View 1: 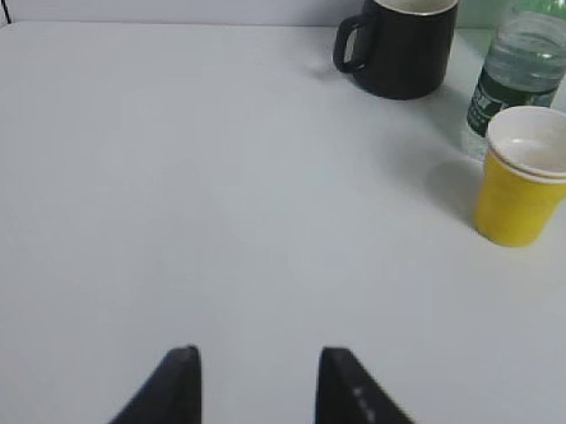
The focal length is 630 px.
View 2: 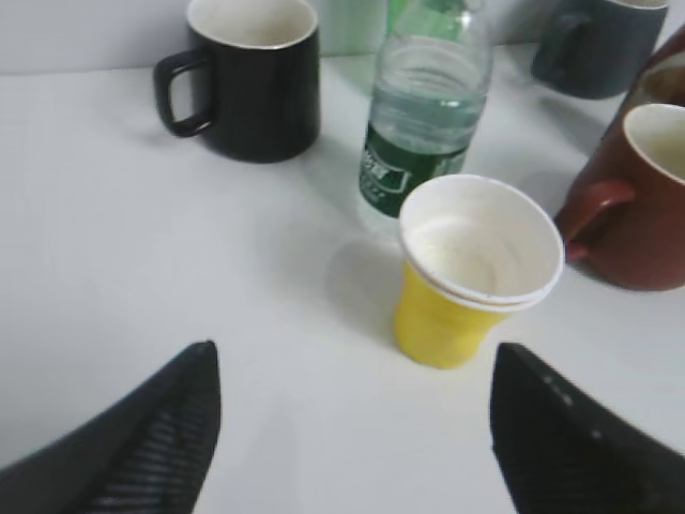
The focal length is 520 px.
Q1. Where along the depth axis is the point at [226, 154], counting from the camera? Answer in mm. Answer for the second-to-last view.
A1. I'd estimate 535mm.

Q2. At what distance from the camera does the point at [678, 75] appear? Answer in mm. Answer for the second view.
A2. Roughly 346mm.

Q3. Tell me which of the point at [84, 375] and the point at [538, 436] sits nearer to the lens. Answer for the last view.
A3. The point at [538, 436] sits closer.

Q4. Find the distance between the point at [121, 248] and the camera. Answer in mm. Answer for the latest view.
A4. Maybe 304mm.

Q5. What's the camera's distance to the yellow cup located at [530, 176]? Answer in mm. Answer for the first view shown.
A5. 428mm or so.

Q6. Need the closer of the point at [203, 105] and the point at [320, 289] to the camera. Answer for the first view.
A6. The point at [320, 289].

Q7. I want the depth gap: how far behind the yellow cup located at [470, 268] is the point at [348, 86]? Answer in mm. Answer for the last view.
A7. Roughly 181mm.

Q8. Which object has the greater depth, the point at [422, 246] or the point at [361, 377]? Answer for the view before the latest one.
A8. It's the point at [422, 246].

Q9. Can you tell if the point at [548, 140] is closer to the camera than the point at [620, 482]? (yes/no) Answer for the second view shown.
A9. no

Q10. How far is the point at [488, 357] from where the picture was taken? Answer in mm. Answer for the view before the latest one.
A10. I'd say 407mm.

